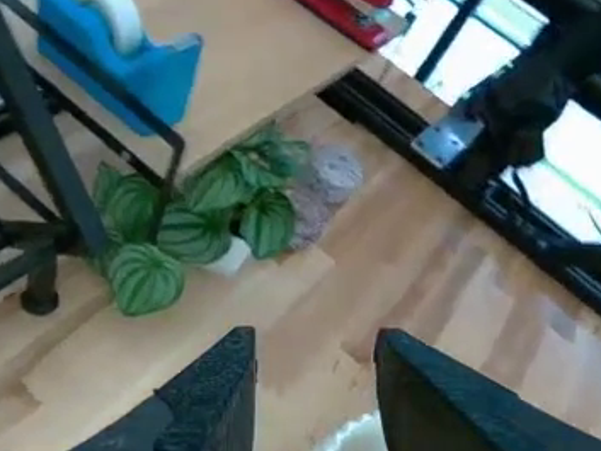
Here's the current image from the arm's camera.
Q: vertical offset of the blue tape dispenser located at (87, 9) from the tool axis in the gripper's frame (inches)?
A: Up 3.4 in.
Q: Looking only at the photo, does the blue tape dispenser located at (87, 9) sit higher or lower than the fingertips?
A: Higher.
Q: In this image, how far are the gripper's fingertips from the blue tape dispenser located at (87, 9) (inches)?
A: Approximately 12.3 in.
